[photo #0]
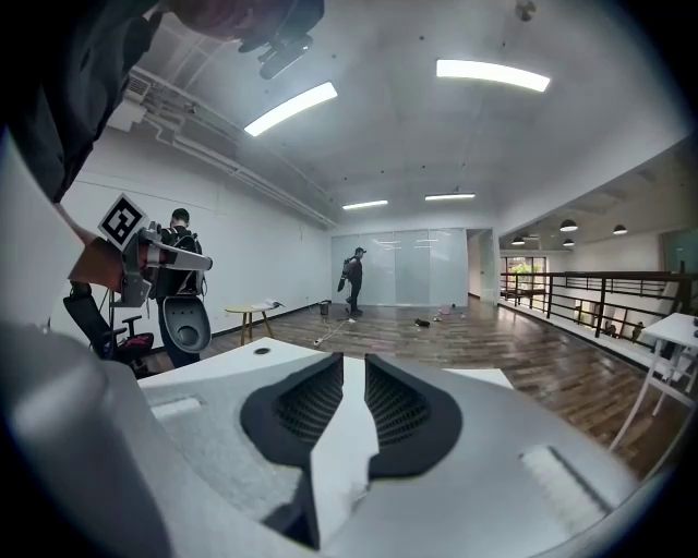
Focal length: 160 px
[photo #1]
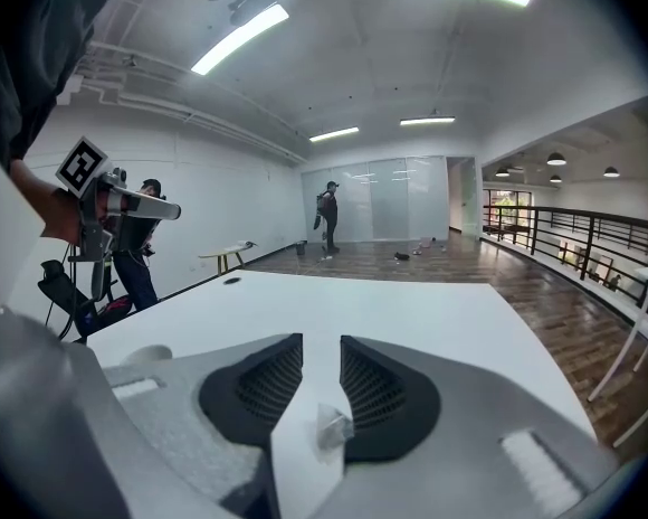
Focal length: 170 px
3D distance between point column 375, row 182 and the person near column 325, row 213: 1.85 metres
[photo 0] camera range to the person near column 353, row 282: 3.72 metres
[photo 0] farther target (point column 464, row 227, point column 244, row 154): Point column 464, row 227
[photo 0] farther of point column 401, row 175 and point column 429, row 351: Point column 401, row 175
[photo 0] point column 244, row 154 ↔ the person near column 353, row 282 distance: 3.41 metres
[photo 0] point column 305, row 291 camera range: 4.28 metres
